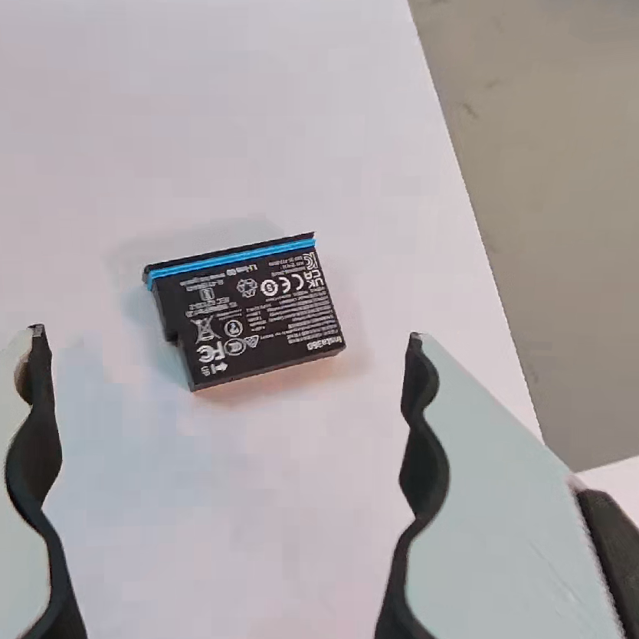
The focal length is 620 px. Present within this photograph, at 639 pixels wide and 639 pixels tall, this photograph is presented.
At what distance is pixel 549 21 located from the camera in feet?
0.97

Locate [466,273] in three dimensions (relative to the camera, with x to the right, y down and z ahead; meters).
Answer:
(0.050, -0.013, 0.233)

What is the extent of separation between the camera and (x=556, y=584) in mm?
76

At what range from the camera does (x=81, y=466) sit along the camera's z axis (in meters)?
0.17

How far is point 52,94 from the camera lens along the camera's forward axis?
21.4 centimetres

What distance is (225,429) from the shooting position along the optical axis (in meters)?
0.18

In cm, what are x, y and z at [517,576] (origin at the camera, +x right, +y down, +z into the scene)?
(2.4, 3.2, 7.7)

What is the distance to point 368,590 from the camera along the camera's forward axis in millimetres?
178

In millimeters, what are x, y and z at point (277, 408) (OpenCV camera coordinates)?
(-14, 30, 192)

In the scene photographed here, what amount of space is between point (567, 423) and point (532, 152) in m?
0.11

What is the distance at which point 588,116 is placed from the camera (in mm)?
281

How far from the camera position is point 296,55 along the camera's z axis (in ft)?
0.82

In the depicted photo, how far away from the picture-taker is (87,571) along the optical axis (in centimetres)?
15.6
